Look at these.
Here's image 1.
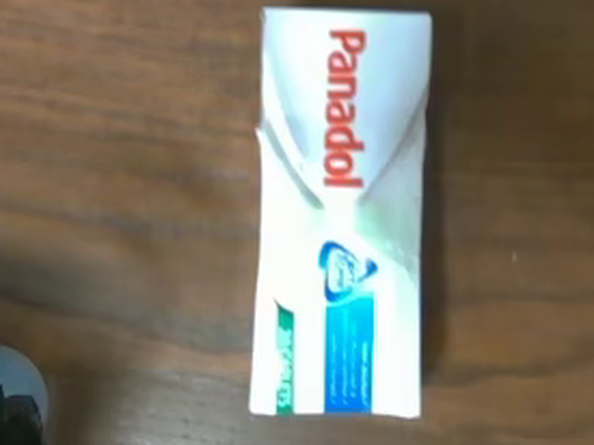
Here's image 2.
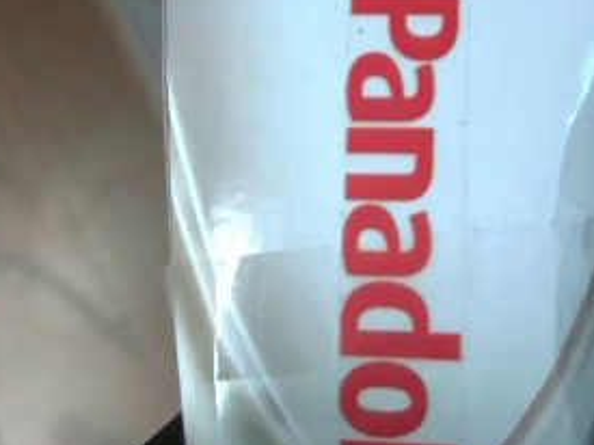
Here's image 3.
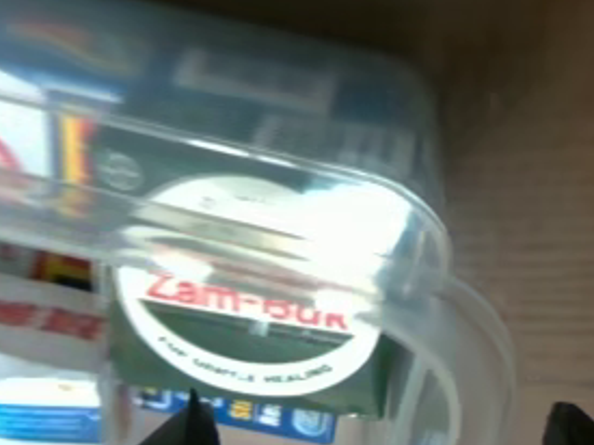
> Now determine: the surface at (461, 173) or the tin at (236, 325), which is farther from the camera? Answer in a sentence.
Out of the surface at (461, 173) and the tin at (236, 325), the one further from the camera is the surface at (461, 173).
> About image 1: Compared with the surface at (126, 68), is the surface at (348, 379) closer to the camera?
yep
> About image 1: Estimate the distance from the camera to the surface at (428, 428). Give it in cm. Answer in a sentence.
The distance from the camera to the surface at (428, 428) is 22.7 cm.
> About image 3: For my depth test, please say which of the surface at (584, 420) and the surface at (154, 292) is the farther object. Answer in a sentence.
Between the surface at (154, 292) and the surface at (584, 420), the one that lies farther from the camera is the surface at (154, 292).
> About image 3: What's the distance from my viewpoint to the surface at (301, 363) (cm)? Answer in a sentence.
From where the picture was taken, the surface at (301, 363) is about 15.5 cm away.
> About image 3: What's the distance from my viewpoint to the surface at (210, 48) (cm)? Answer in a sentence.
The surface at (210, 48) has a depth from the camera of 16.1 cm.
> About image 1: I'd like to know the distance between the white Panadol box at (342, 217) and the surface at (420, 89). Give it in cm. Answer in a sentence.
The white Panadol box at (342, 217) and the surface at (420, 89) are 4.4 cm apart.
